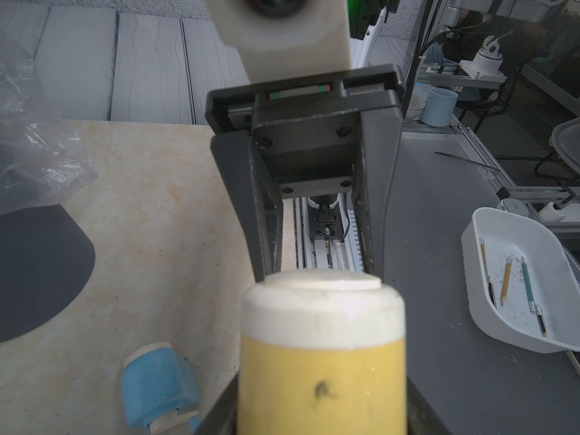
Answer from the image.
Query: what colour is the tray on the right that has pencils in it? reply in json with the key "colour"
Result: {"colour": "white"}
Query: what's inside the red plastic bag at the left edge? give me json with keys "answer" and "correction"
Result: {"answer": null, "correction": "the plastic at the left edge is clear, not red, and nothing can be made out inside it"}
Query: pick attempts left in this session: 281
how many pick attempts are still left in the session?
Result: there are 281 pick attempts left.
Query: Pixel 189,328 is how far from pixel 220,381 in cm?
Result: About 8.7 cm
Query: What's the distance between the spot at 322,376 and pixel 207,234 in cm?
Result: About 45.5 cm
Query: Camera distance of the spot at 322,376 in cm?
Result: About 5.2 cm
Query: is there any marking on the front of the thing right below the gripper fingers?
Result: yes, there's a small dark smudge-like mark on the front of it.
